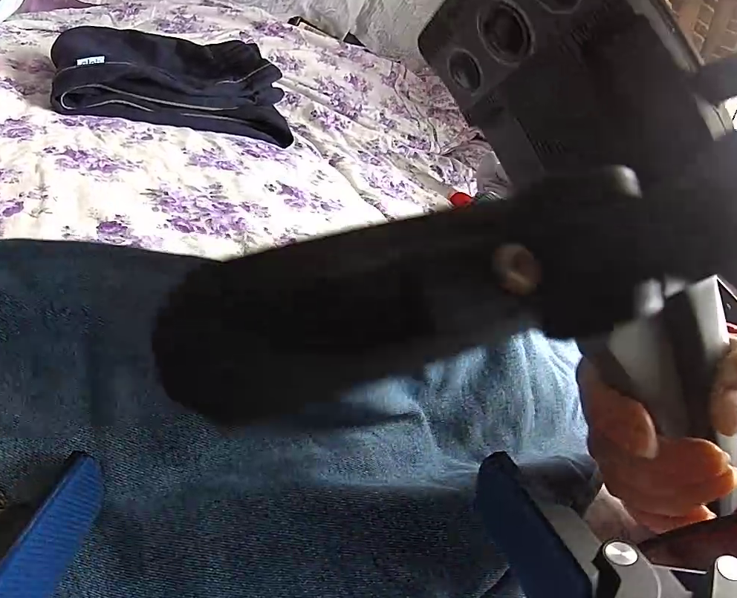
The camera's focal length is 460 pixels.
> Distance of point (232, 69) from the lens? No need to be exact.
0.44 meters
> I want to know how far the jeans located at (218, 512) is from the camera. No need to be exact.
0.10 meters
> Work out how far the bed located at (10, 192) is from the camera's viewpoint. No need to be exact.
0.18 meters
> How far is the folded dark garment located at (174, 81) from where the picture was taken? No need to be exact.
0.35 meters
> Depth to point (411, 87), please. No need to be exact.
0.86 meters
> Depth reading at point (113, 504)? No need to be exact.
0.09 meters
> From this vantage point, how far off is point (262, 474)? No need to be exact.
0.12 meters
